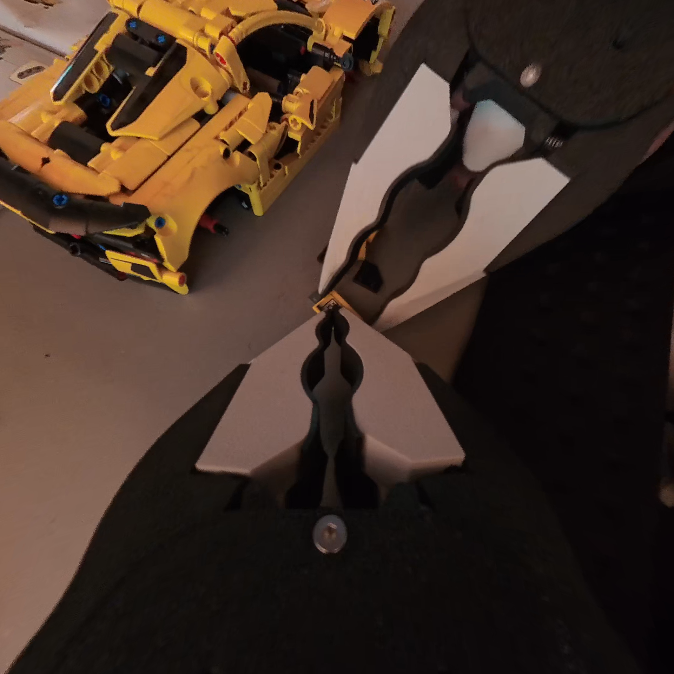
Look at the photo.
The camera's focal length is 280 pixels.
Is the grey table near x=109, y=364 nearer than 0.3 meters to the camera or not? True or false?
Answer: true
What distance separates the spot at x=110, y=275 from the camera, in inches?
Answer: It's 5.9 inches away.
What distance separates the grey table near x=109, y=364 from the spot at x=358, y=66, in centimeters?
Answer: Close to 28.3 centimeters.
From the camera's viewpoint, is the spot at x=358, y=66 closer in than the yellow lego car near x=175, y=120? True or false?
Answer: false
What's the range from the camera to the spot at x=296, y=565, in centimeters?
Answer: 4.6 centimeters.
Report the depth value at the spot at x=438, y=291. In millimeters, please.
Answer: 130 millimeters from the camera.
